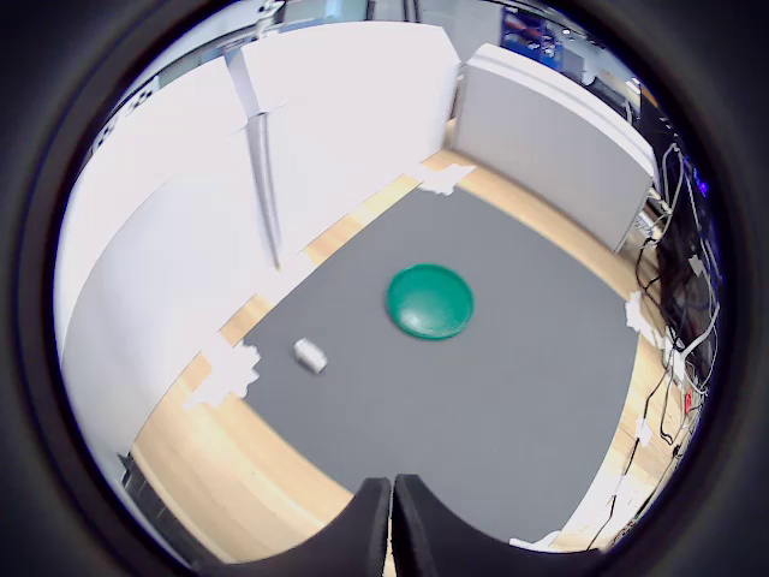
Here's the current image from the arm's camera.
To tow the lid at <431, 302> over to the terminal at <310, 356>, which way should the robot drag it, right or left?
left
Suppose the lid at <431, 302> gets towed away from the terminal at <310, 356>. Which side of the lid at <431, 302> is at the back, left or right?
left
